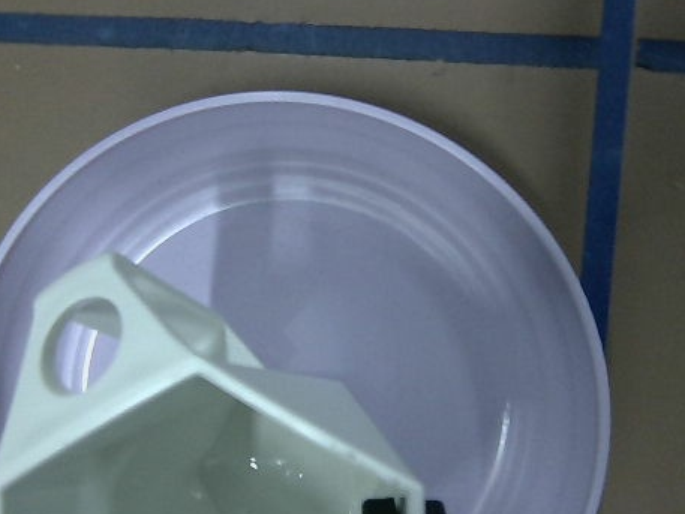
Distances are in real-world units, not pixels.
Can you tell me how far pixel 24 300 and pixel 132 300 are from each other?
6.7 cm

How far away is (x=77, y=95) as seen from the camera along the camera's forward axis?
235 millimetres

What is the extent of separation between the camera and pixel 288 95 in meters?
0.202

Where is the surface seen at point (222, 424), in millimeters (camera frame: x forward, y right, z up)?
(210, -36, -51)

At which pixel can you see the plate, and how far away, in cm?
[472,268], 21.6 cm

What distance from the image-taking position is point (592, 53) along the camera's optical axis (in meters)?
0.221

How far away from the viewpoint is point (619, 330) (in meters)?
0.224

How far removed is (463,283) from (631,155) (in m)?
0.068

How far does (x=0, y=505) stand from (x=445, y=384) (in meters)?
0.130

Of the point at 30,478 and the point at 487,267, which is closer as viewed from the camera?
the point at 30,478

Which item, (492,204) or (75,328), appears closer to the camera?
(492,204)

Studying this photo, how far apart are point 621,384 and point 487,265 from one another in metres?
0.062

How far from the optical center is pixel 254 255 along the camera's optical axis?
0.227m

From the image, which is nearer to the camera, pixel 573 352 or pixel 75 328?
pixel 573 352

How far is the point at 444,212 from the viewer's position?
0.213 metres

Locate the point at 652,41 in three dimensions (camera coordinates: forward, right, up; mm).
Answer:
(219, 98, 68)

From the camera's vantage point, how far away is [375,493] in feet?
0.591

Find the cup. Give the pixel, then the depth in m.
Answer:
(174, 448), 0.198 m

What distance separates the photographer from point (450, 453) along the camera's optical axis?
0.733 ft
